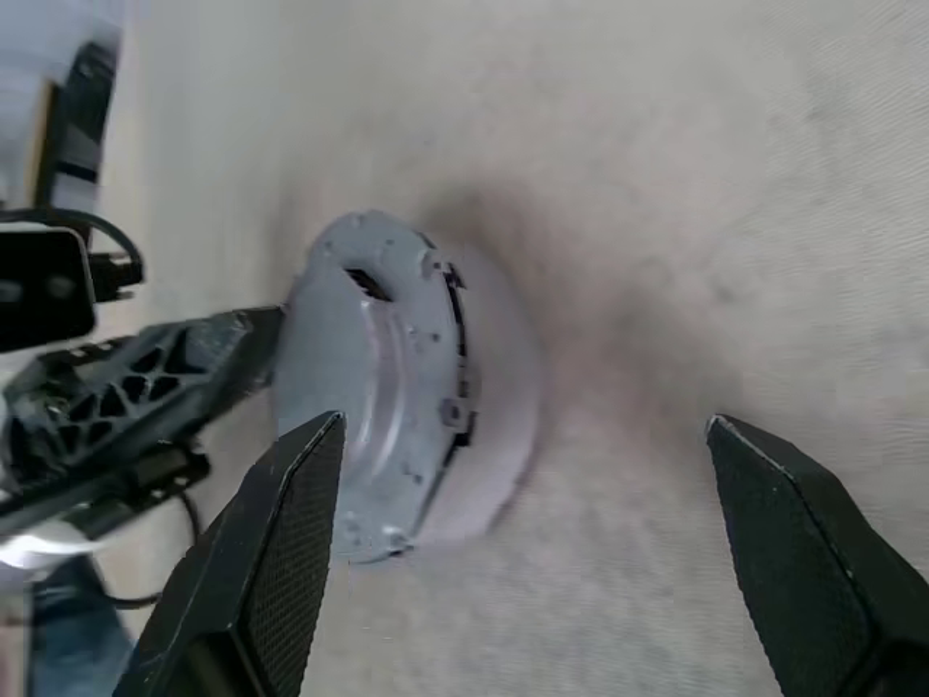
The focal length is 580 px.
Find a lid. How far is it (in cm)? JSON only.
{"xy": [391, 379], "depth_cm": 12.4}
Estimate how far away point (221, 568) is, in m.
0.065
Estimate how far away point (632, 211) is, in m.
0.123
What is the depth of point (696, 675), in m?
0.107
